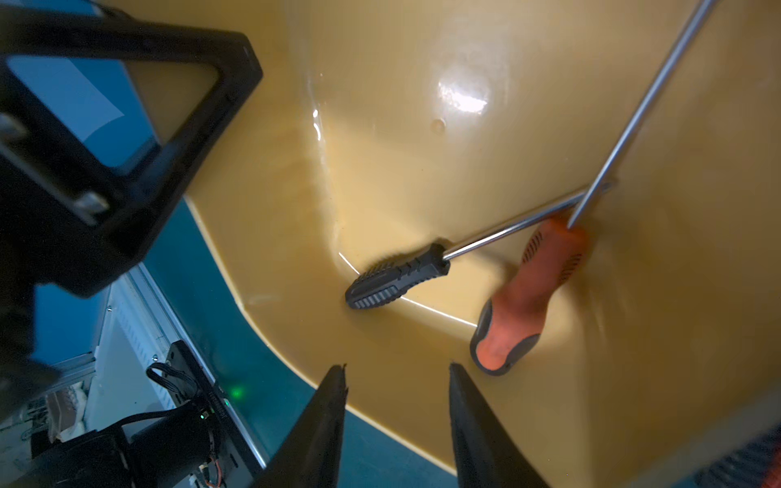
> How far left/right must the TCP travel to sit in line with the black handle at (397, 275) in cm?
Looks like 0.4 centimeters to the right.
> Determine if the end effector, advanced 4 centimeters along its pointing direction, would still be short of the black handle at (397, 275).
yes
> The orange handle at (529, 295) within 10 centimeters of the fingers' ends?
yes
